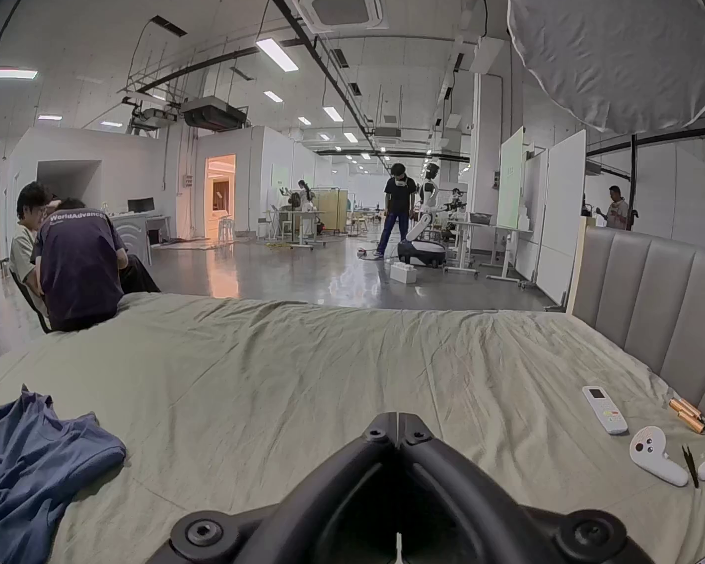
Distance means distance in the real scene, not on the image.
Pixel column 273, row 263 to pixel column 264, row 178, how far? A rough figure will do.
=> 11 ft
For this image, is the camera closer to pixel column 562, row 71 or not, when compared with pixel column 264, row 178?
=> yes
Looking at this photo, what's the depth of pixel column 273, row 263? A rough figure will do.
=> 14 ft
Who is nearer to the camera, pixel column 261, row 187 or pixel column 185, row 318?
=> pixel column 185, row 318
